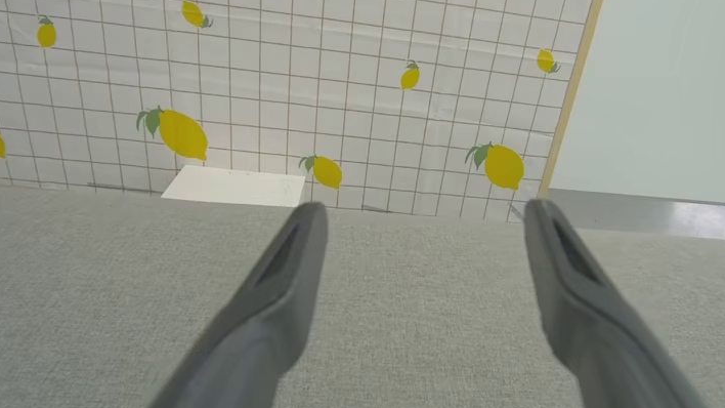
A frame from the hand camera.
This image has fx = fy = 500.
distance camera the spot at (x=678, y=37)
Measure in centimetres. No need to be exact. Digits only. 96
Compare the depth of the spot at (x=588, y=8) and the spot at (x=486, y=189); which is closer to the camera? spot at (x=588, y=8)
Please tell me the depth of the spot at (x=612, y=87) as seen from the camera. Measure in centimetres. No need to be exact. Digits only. 102
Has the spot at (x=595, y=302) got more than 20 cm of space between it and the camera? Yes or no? no
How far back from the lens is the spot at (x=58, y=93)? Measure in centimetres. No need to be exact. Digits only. 87
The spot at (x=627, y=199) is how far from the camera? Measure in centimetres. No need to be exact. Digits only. 117
